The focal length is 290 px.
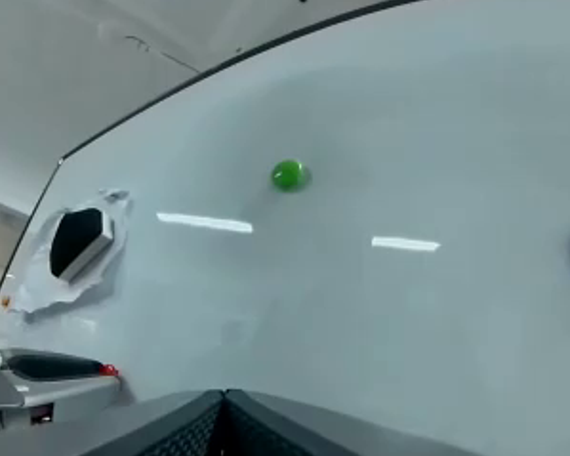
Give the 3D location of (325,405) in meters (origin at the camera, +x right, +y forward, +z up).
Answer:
(0.028, 0.158, -0.106)

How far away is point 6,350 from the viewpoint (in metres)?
0.17

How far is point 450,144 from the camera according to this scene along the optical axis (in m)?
0.21

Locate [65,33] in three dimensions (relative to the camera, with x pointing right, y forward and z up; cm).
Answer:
(-196.8, 195.0, 192.2)

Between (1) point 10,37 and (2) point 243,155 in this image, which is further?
(1) point 10,37

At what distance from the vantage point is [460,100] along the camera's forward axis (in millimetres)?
232

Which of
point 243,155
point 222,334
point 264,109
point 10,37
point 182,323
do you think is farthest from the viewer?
point 10,37

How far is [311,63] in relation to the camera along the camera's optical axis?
34.9 centimetres

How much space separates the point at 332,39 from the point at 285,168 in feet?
0.79

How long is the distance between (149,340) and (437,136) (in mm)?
305

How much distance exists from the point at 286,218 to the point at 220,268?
72mm

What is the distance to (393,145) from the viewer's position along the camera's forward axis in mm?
236

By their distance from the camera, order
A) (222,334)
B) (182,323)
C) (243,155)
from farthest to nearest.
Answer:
(243,155) > (182,323) > (222,334)

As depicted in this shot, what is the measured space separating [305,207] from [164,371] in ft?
0.60

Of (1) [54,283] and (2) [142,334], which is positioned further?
(1) [54,283]

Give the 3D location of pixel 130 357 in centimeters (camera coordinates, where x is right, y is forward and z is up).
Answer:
(-14.4, 23.2, -12.5)

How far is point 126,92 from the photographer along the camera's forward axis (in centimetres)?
261.0

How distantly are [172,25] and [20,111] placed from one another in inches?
78.78

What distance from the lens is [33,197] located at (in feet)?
7.83

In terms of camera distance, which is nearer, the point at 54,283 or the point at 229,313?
the point at 229,313

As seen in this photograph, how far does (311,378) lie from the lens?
170 millimetres

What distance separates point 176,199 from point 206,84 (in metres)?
0.25

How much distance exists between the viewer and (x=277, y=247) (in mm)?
232
